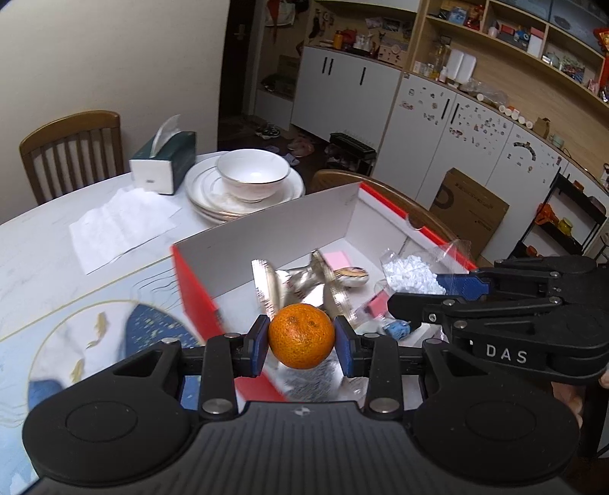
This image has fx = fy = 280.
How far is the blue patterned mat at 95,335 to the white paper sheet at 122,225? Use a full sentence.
The 3D distance between the blue patterned mat at 95,335 and the white paper sheet at 122,225 comes to 20.3 cm.
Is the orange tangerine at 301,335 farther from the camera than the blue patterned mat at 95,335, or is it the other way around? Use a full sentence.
Comparing how far the orange tangerine at 301,335 and the blue patterned mat at 95,335 are from the camera, the farther is the blue patterned mat.
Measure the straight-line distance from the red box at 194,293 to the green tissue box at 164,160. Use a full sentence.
Taking depth into account, the red box at 194,293 and the green tissue box at 164,160 are 31.4 cm apart.
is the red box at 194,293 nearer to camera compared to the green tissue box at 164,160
Yes.
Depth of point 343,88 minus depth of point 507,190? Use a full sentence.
Seen from the camera, point 343,88 lies further off than point 507,190 by about 58.6 cm.
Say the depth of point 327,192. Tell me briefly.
The camera is separated from point 327,192 by 36.8 cm.
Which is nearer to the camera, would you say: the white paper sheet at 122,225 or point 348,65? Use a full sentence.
Comparing how far the white paper sheet at 122,225 and point 348,65 are from the camera, the nearer is the white paper sheet at 122,225.
